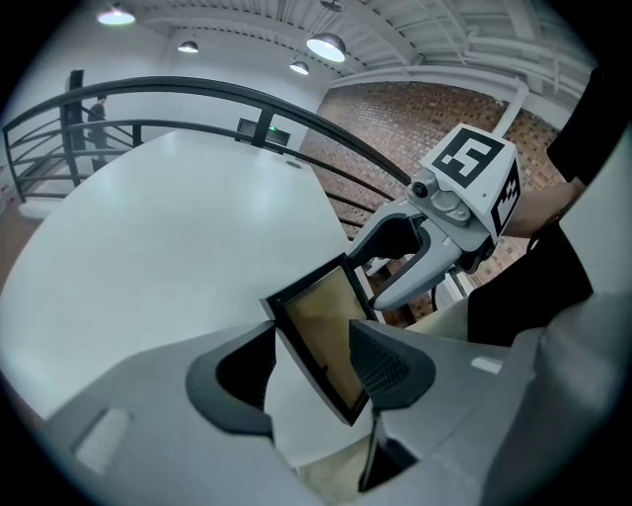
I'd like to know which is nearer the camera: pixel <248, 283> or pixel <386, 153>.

Pixel <248, 283> is closest.

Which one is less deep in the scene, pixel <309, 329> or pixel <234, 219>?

That's pixel <309, 329>.

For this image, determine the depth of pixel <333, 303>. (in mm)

About 132 mm.

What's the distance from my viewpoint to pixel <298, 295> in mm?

Depth: 119 mm.

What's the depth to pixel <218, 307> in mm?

It's 134 mm away.

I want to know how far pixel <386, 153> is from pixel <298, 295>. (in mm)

Estimated: 2465 mm.

